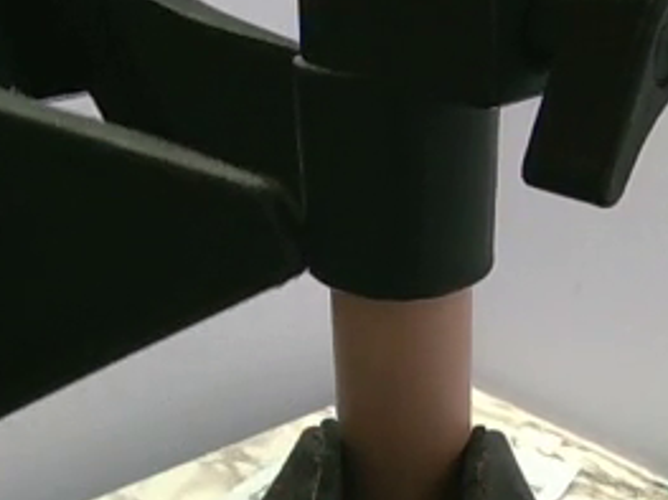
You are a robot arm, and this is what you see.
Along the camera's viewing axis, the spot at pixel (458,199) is 118 mm out.
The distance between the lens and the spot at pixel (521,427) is 830 mm.
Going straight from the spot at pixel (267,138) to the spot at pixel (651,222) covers 558 mm.
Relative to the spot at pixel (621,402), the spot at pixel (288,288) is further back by 123 mm.
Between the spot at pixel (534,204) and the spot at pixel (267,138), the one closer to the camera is the spot at pixel (267,138).
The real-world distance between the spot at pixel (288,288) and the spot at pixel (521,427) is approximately 239 mm.
